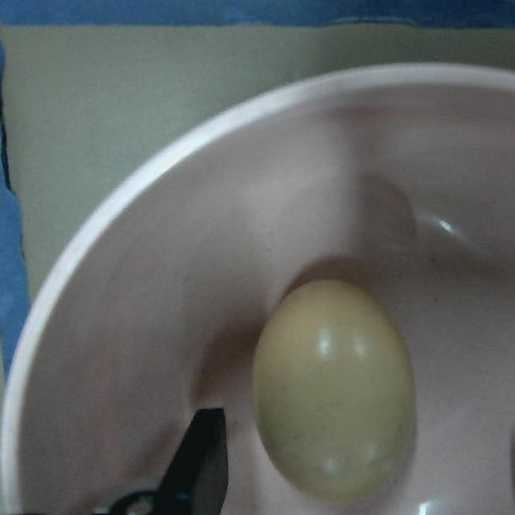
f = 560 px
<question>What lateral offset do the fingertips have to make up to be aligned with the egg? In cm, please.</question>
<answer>1 cm to the left or so.</answer>
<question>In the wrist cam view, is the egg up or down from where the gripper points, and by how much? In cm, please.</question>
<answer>Approximately 2 cm up.</answer>
